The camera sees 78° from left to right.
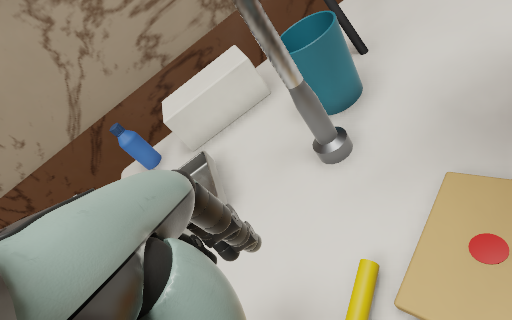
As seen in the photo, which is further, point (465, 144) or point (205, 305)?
point (465, 144)

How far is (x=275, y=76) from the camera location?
2.203ft

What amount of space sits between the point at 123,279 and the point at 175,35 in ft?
3.069

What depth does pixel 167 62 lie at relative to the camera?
0.933 metres

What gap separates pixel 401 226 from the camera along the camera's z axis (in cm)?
31.1

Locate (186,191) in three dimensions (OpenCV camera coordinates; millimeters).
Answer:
(-26, 12, 121)

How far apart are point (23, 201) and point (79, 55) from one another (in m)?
0.523

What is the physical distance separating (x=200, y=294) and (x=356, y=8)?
721 mm

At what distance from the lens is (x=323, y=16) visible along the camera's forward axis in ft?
1.476

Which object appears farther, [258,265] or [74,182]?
[74,182]

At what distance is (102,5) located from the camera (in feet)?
2.685

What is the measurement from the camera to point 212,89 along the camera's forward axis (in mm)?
593

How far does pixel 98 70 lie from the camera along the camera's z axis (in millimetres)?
893

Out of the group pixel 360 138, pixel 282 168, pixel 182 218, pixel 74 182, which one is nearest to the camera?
pixel 182 218

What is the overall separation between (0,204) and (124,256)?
122.4 centimetres

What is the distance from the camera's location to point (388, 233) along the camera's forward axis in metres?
0.314

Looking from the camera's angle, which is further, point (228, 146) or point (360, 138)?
point (228, 146)

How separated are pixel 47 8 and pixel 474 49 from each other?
0.915 metres

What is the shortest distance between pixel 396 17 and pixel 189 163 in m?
0.449

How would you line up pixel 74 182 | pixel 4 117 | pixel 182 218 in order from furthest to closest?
pixel 74 182, pixel 4 117, pixel 182 218

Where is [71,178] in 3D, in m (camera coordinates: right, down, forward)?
(-0.596, 0.060, 1.030)

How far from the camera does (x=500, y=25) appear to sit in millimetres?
412

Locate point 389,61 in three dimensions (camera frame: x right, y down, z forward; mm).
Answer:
(206, -152, 491)
